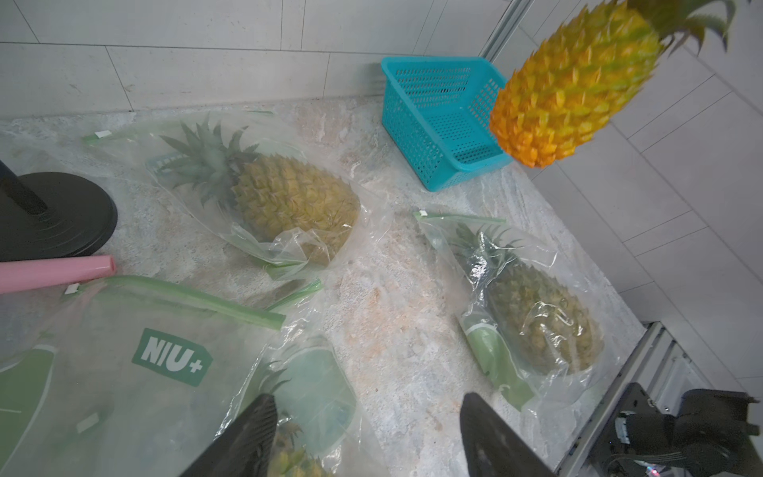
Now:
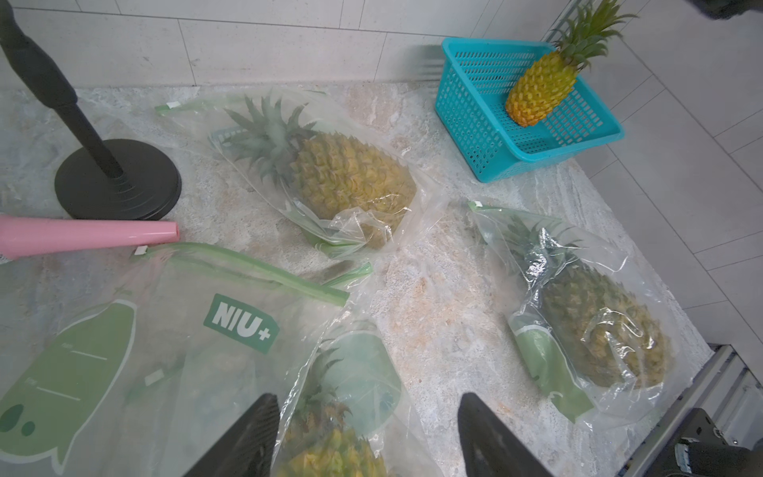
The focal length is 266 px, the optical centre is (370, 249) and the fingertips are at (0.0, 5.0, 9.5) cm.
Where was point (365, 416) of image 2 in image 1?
[317, 434]
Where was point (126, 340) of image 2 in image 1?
[41, 389]
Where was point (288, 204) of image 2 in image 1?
[229, 228]
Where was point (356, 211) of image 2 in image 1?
[296, 231]
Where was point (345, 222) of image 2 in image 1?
[286, 243]
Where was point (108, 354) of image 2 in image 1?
[23, 406]
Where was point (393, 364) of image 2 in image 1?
[347, 378]
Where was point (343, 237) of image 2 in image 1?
[286, 257]
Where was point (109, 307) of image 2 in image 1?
[28, 354]
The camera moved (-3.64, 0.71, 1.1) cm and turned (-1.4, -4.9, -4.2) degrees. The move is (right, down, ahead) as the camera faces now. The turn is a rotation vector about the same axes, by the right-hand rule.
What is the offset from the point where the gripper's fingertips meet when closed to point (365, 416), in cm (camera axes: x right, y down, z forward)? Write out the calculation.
In image 1: (317, 434)
Lens distortion: small
Without the rotation = (317, 434) rotated by (1.4, 4.9, 4.2) degrees = (328, 418)
Parallax in x = 328 - 365 = -37 px
Pixels from centre = 328 - 370 = -42 px
Depth = (focal length * move right - pixels from centre * move ahead) / parallax = (266 * (-3.64) - (-42) * 1.1) / (-37) = (-968.24 - (-46.2)) / (-37) = -922.04 / (-37) = 24.9 cm
Right of the camera: about -0.5 cm
Down from the camera: about 14.6 cm
Offset = (right, down, depth) - fingertips = (-0.5, 14.6, 24.9) - (0.0, 5.0, 9.5) = (-0.5, 9.6, 15.4) cm
Between the fingers? no
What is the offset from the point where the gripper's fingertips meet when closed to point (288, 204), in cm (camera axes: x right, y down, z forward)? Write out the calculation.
In image 1: (229, 228)
Lens distortion: small
Without the rotation = (229, 228) rotated by (1.4, 4.9, 4.2) degrees = (259, 213)
Parallax in x = 259 - 288 = -29 px
Pixels from centre = 259 - 370 = -111 px
Depth = (focal length * move right - pixels from centre * move ahead) / parallax = (266 * (-3.64) - (-111) * 1.1) / (-29) = (-968.24 - (-122.1)) / (-29) = -846.14 / (-29) = 29.2 cm
Right of the camera: about -9.1 cm
Down from the camera: about -4.7 cm
Offset = (right, down, depth) - fingertips = (-9.1, -4.7, 29.2) - (0.0, 5.0, 9.5) = (-9.1, -9.7, 19.7) cm
Between the fingers? no
